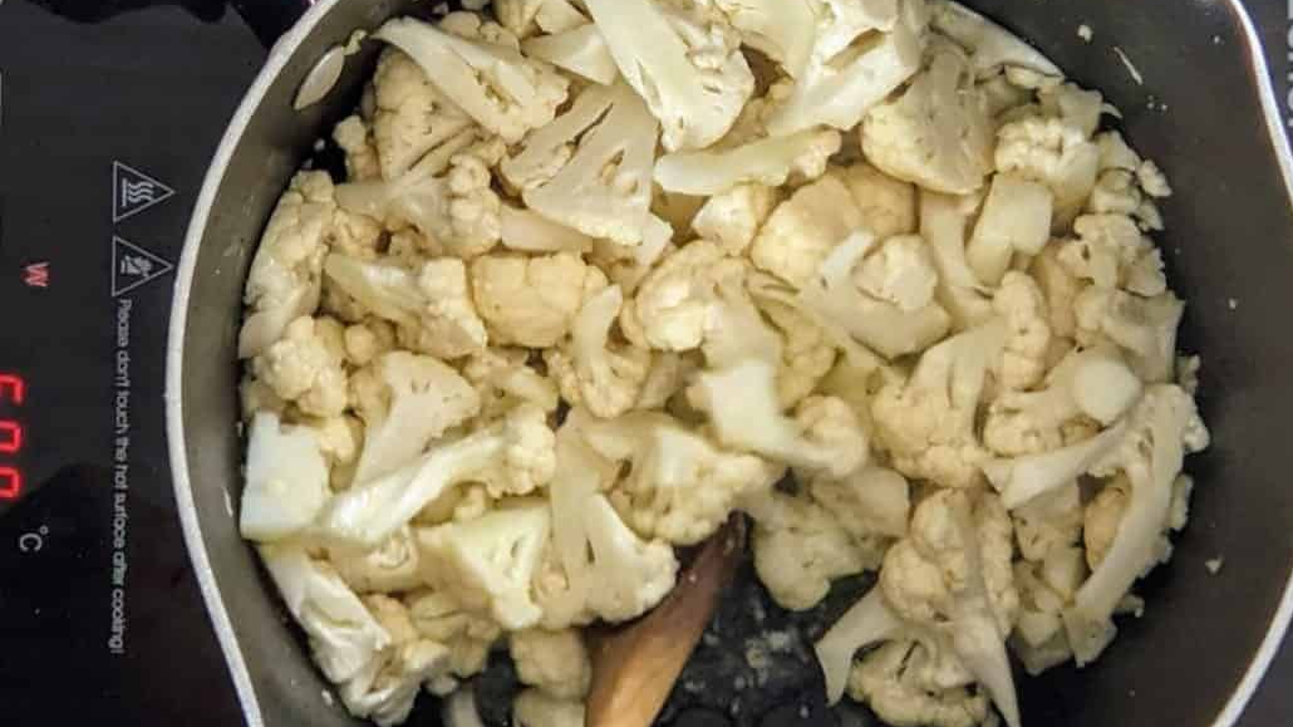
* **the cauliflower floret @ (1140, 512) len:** 5.0 centimeters
